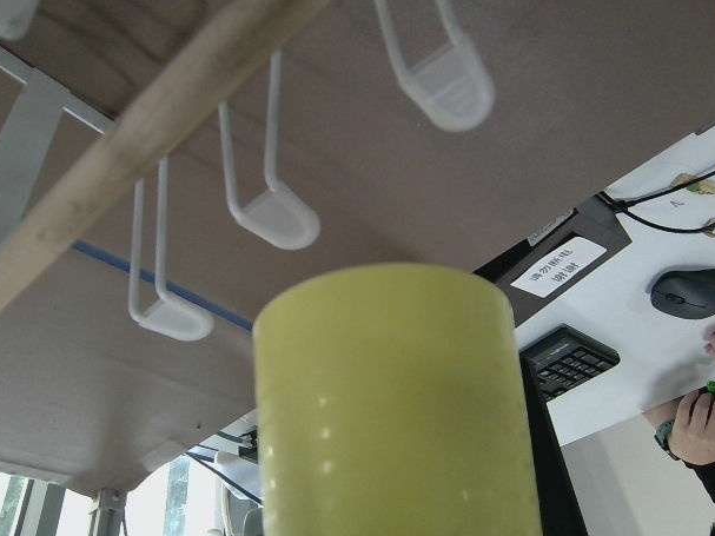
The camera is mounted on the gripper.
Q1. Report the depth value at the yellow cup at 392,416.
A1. 11 cm

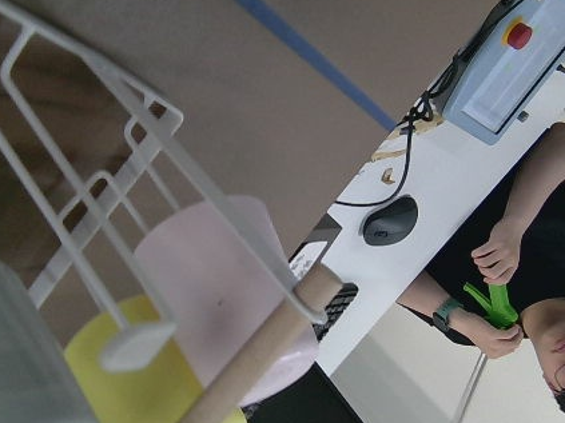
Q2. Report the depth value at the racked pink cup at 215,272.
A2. 28 cm

